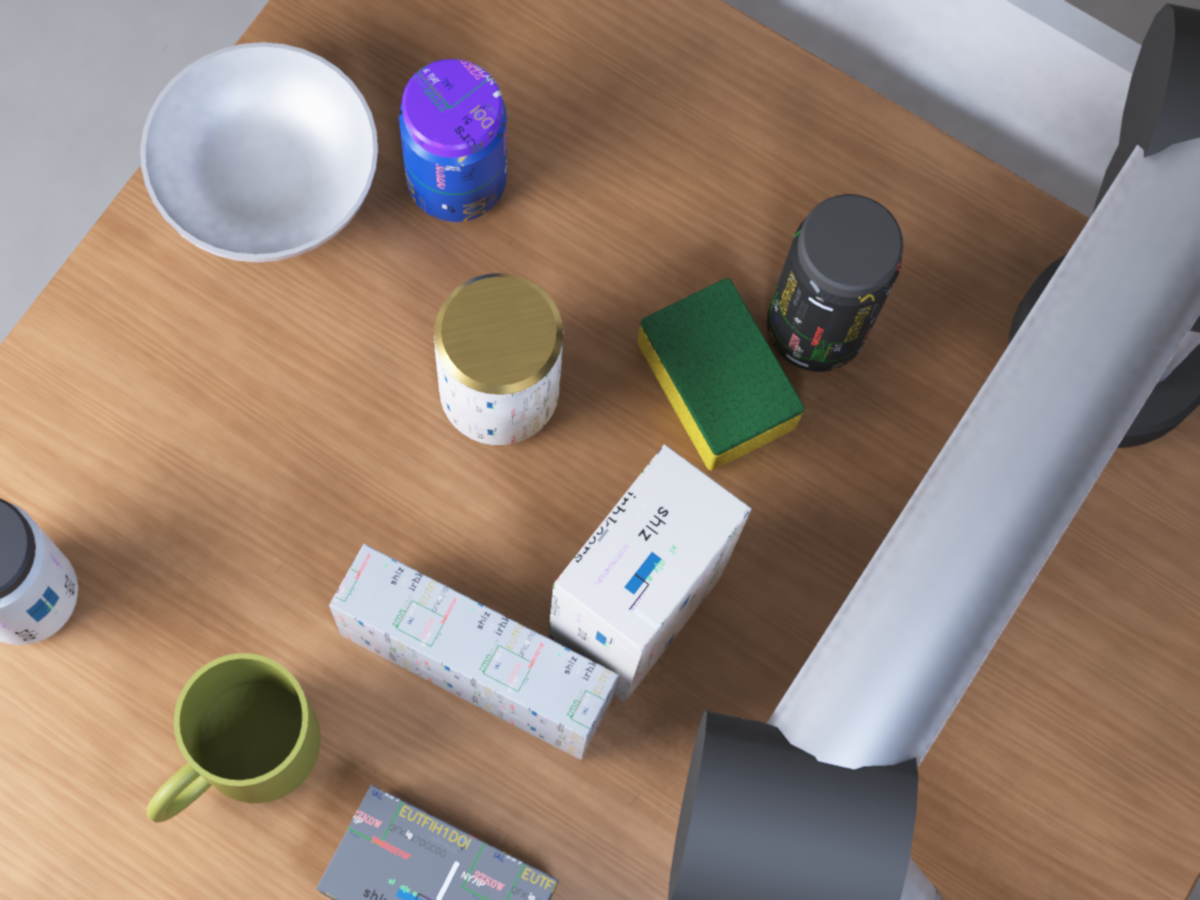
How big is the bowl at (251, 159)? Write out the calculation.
True size ~ 14.3 cm
Opposite edges: (179, 232), (340, 70)
Apparent size = sqrt((340 - 179)**2 + (232 - 70)**2) = 228 px
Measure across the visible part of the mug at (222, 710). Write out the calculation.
True size ~ 8.1 cm
Opposite edges: (213, 660), (239, 800)
Apparent size = sqrt((239 - 213)**2 + (800 - 660)**2) = 142 px
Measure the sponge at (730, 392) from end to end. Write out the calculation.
True size ~ 10.2 cm
Opposite edges: (679, 300), (760, 446)
Apparent size = sqrt((760 - 679)**2 + (446 - 300)**2) = 167 px
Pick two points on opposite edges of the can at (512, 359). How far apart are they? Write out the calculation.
True size ~ 7.1 cm
Opposite edges: (436, 359), (561, 359)
Apparent size = 561 - 436 = 125 px
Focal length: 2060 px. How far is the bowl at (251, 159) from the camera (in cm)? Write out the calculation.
Distance = focal length * true size / apparent size = 2060 * 14.3 / 228 = 129.2 cm
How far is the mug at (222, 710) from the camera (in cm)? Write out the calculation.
Distance = focal length * true size / apparent size = 2060 * 8.1 / 142 = 117.5 cm
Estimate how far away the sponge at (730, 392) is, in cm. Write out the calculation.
Distance = focal length * true size / apparent size = 2060 * 10.2 / 167 = 125.8 cm
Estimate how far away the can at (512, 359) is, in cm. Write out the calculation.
Distance = focal length * true size / apparent size = 2060 * 7.1 / 125 = 117.0 cm
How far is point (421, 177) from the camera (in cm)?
125.9
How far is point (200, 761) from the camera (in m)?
1.19
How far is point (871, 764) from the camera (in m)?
0.99
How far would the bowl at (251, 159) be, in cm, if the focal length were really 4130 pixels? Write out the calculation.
Distance = focal length * true size / apparent size = 4130 * 14.3 / 228 = 259.0 cm
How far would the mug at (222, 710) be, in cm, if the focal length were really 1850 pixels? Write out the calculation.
Distance = focal length * true size / apparent size = 1850 * 8.1 / 142 = 105.5 cm
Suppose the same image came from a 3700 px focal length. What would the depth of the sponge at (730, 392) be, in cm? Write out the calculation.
Distance = focal length * true size / apparent size = 3700 * 10.2 / 167 = 226.0 cm
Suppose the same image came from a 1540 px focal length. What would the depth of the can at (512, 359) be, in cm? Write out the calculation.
Distance = focal length * true size / apparent size = 1540 * 7.1 / 125 = 87.5 cm
